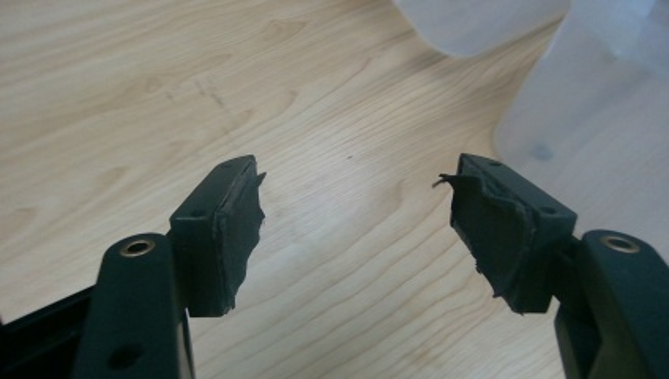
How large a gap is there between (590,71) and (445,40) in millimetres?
141

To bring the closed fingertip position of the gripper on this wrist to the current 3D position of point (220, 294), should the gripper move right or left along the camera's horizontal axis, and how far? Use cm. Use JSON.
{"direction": "left", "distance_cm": 3.1}

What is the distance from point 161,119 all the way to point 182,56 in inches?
2.37

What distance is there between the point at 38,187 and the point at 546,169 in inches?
11.27

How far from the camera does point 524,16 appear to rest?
0.912 feet

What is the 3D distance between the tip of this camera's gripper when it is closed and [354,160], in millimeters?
103

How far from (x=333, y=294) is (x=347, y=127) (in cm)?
10.6

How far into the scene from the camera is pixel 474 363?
15.7 centimetres

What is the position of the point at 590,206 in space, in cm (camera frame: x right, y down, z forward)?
(13.2, 0.8, 17.5)

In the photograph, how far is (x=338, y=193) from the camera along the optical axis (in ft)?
0.65

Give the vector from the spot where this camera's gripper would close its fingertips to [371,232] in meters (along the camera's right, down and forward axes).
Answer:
(0.015, 0.028, 0.080)

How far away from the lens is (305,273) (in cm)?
17.5

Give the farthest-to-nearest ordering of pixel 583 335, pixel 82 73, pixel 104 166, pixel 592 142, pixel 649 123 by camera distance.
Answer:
pixel 82 73
pixel 104 166
pixel 592 142
pixel 649 123
pixel 583 335

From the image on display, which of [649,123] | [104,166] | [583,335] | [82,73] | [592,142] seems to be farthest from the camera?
[82,73]

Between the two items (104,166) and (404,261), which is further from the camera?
(104,166)

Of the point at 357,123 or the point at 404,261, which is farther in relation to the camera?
the point at 357,123

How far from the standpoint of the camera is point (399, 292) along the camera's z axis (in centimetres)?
17.2

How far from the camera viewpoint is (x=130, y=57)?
0.25 meters

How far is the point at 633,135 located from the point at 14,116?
0.34m

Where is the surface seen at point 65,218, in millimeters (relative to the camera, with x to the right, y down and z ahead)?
(-147, 16, 186)

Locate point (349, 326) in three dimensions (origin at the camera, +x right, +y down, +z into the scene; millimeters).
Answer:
(7, 65, 164)

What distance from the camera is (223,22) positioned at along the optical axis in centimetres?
27.1

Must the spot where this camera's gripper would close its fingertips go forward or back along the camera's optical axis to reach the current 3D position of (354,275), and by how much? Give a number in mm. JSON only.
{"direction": "forward", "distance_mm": 68}

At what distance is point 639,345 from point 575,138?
0.15m

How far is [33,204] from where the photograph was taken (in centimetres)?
18.9

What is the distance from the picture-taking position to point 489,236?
9.0 centimetres

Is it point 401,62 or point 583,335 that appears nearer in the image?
point 583,335
